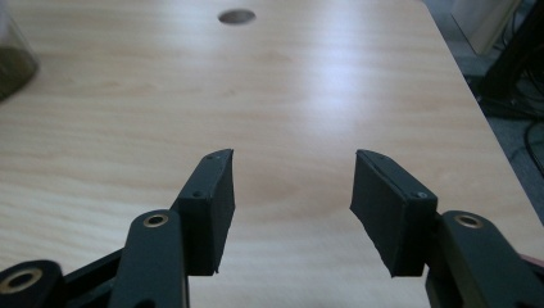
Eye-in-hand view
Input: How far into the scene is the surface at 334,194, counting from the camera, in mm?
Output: 187 mm or so.
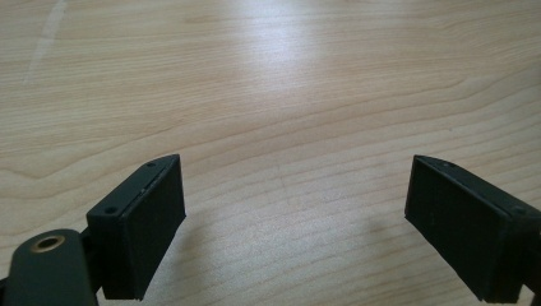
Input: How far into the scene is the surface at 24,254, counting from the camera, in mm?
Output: 56 mm or so.
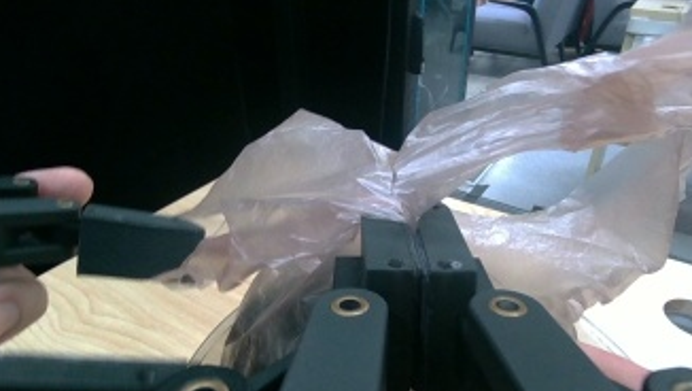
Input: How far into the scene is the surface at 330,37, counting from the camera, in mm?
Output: 1473 mm or so.
